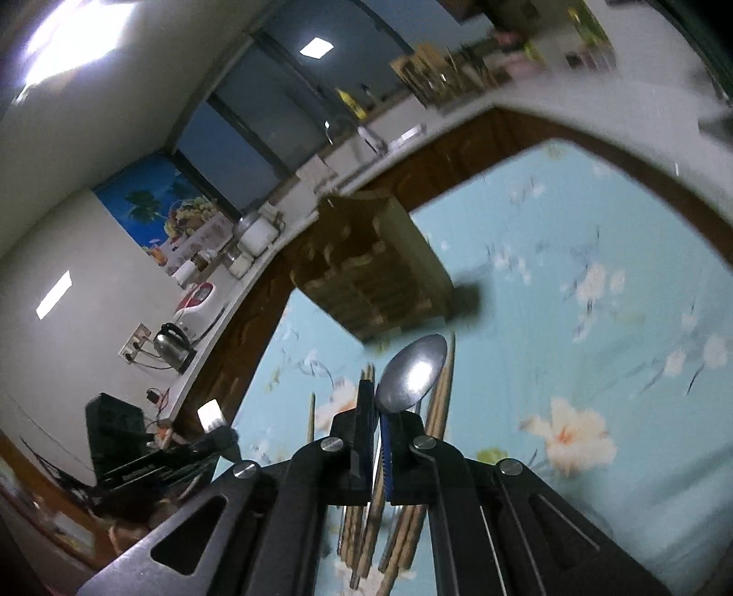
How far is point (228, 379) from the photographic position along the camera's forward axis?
101.2cm

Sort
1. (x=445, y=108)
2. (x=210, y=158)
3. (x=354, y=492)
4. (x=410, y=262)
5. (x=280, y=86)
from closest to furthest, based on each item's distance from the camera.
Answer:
1. (x=354, y=492)
2. (x=410, y=262)
3. (x=445, y=108)
4. (x=280, y=86)
5. (x=210, y=158)

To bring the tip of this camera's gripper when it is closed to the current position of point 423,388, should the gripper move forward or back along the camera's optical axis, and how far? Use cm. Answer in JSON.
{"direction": "back", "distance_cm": 3.1}

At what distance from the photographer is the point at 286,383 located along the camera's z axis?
0.41 meters

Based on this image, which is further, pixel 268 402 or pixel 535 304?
pixel 268 402

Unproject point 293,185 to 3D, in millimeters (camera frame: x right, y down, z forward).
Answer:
(-535, -880, 1736)

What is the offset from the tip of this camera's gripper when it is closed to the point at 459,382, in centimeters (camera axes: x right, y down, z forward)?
(7.1, 2.0, 8.9)

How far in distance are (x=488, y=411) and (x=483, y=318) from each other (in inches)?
3.70

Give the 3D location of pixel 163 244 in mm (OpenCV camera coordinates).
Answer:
(-1405, -465, 1471)

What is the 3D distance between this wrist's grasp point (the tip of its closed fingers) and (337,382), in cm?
21.1

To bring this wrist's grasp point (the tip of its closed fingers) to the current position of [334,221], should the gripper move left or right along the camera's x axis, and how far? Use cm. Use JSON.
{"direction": "left", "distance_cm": 4.0}

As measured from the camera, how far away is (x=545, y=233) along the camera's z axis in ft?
0.82

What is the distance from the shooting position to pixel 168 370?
1.15m

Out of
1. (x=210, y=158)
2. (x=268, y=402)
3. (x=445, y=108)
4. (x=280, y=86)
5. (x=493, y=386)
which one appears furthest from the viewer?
(x=210, y=158)

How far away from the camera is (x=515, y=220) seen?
0.30m

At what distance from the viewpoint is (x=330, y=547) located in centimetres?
17.0

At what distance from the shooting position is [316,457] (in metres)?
0.07

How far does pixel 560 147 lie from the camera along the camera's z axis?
12.93 inches

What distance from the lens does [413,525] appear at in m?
0.15

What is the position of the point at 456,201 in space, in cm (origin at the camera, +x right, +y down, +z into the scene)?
(14.7, -19.1, 43.8)

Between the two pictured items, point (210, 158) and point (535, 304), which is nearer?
point (535, 304)

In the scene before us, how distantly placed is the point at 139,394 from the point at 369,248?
1425 mm

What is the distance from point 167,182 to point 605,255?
98.97 inches

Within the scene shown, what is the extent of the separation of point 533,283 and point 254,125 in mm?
2126

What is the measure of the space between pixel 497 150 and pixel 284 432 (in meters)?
1.17

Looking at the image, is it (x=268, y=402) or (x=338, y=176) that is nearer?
(x=268, y=402)

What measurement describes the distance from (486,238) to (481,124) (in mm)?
876
